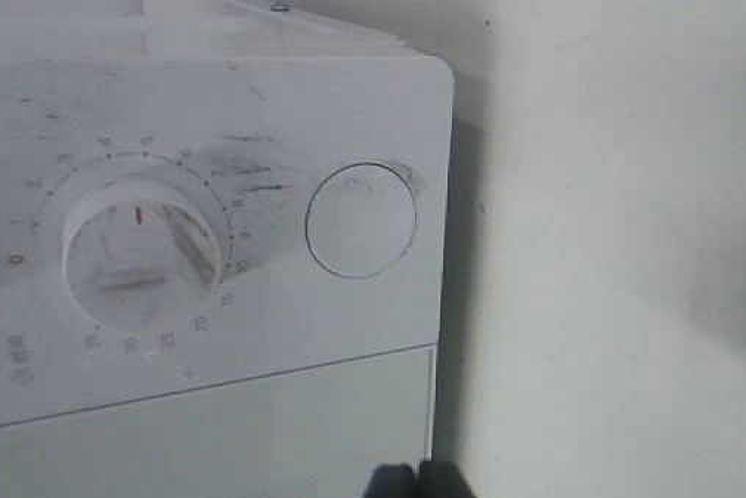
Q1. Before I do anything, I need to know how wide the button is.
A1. Just about 35 millimetres.

